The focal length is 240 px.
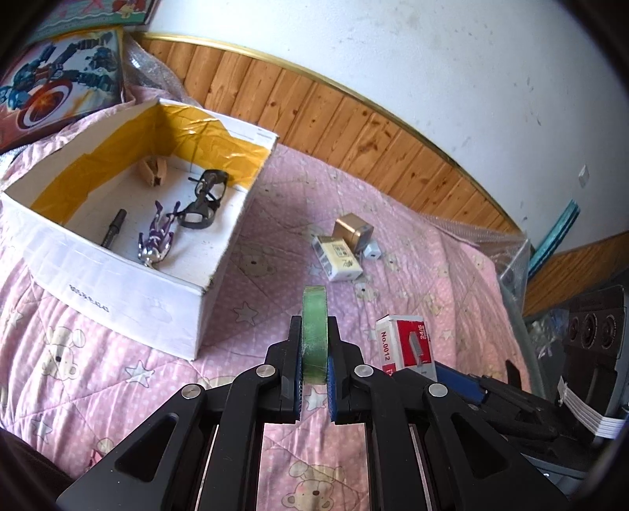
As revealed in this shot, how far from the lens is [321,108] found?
0.566 metres

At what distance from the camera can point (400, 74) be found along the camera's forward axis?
0.477 metres

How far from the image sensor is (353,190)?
627 millimetres

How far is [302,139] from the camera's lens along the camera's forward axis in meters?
0.630

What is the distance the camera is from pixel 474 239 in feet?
2.585

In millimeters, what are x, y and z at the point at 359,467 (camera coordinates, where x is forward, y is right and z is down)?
(181, 51, 214)

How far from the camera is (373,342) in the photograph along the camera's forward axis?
0.311m

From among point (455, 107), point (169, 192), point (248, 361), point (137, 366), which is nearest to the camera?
point (137, 366)

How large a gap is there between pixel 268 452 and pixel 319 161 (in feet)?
2.178

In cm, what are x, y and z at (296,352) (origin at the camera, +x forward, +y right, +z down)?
(8.9, -0.6, 3.5)

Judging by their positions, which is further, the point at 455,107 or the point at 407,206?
the point at 407,206

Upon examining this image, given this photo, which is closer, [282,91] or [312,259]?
[312,259]

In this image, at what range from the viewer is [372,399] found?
66mm

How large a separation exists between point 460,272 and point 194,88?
3.131ft

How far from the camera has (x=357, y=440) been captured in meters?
0.203

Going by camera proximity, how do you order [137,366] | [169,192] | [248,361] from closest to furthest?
[137,366], [248,361], [169,192]

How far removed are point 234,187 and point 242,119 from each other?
1.126 ft

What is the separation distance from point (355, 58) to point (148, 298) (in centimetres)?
67.9

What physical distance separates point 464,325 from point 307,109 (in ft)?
2.194

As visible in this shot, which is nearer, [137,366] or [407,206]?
[137,366]

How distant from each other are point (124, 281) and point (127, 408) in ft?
0.396

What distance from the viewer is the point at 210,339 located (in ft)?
0.715

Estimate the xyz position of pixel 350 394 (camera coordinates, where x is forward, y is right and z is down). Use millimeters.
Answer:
(73, 13, 46)
